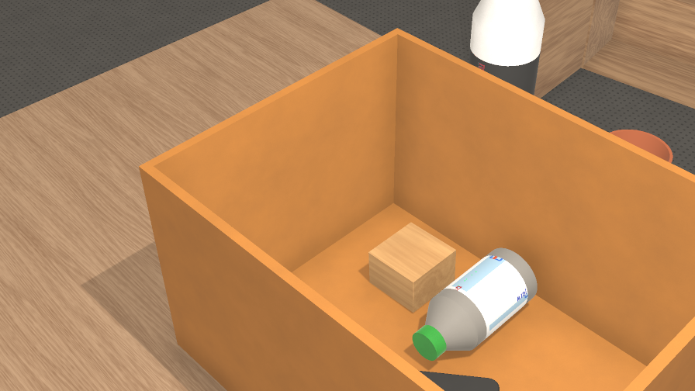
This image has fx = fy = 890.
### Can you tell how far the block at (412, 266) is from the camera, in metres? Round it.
0.9

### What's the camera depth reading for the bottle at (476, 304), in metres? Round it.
0.8

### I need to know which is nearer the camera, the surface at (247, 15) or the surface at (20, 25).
surface at (247, 15)

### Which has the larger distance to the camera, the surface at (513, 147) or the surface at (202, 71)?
surface at (202, 71)

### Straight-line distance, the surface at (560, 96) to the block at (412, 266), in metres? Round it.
1.6

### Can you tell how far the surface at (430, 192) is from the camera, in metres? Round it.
0.9

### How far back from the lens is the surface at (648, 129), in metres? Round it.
2.2

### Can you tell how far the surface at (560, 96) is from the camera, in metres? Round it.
2.3

